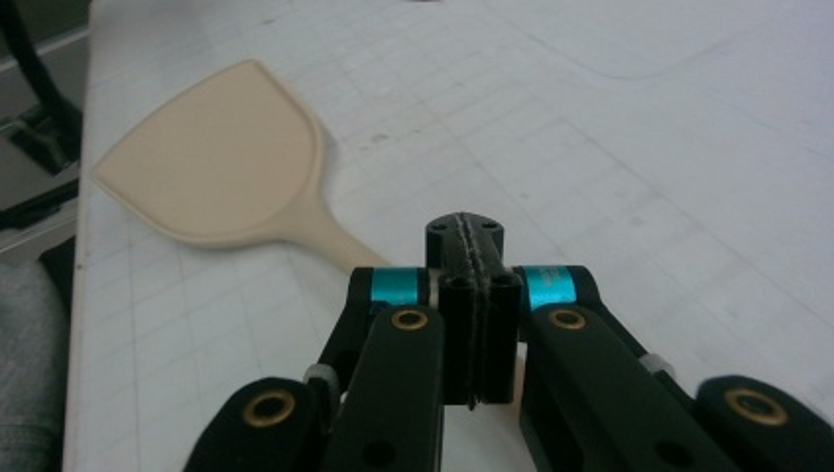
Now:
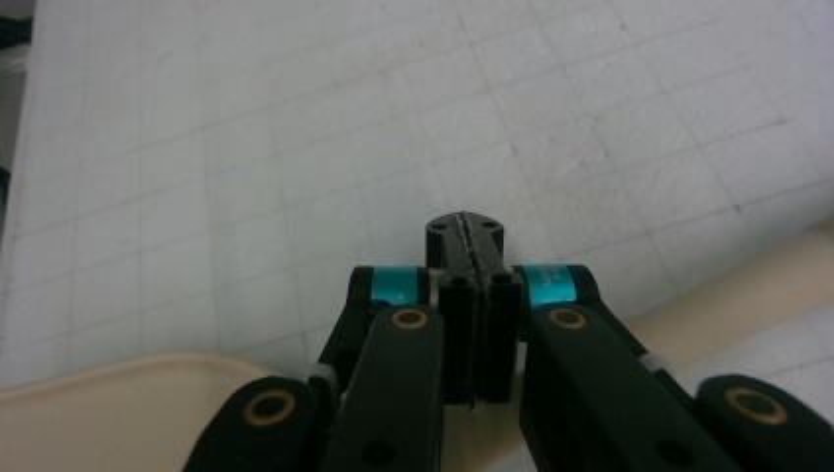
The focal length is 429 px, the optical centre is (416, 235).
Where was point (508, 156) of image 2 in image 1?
[356, 94]
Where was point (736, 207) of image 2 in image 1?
[458, 84]
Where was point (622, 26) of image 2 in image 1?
[406, 38]
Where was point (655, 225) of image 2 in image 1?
[424, 98]
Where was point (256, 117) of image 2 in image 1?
[226, 112]
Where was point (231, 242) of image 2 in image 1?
[217, 160]
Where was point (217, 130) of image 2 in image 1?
[205, 123]
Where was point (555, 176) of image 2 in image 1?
[378, 95]
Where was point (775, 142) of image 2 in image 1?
[473, 60]
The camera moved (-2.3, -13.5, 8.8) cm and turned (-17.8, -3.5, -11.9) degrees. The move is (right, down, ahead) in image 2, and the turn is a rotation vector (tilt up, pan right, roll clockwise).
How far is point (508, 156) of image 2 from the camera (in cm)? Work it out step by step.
In image 1: (356, 94)
Lens distortion: small
Without the rotation = (356, 94) rotated by (17.8, 3.5, 11.9) degrees = (425, -83)
Parallax in y = -83 - 156 = -239 px
Pixels from centre = -83 - 235 = -318 px
Depth = (focal length · move down - pixels from centre · move ahead) / parallax = (429 · (-13.5) - (-318) · 8.8) / (-239) = (-5791.5 - (-2798.4)) / (-239) = -2993.1 / (-239) = 12.5 cm
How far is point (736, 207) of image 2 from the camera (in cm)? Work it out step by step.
In image 1: (458, 84)
Lens distortion: small
Without the rotation = (458, 84) rotated by (17.8, 3.5, 11.9) degrees = (547, -74)
Parallax in y = -74 - 207 = -281 px
Pixels from centre = -74 - 235 = -309 px
Depth = (focal length · move down - pixels from centre · move ahead) / parallax = (429 · (-13.5) - (-309) · 8.8) / (-281) = (-5791.5 - (-2719.2)) / (-281) = -3072.3 / (-281) = 10.9 cm
